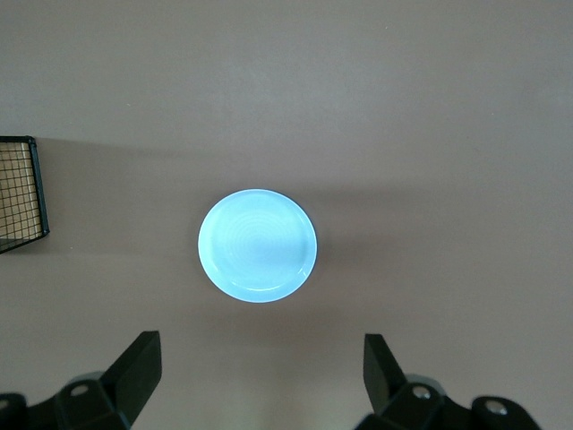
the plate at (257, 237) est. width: 18 centimetres
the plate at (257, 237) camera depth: 55 centimetres
